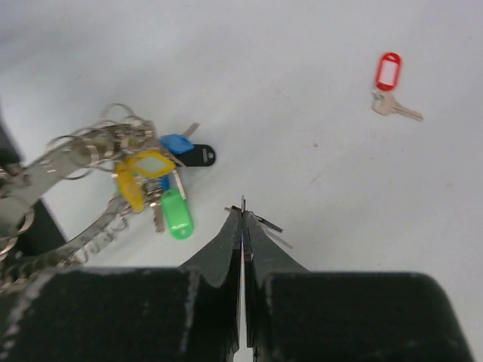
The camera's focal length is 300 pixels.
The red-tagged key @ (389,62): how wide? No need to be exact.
1 inch
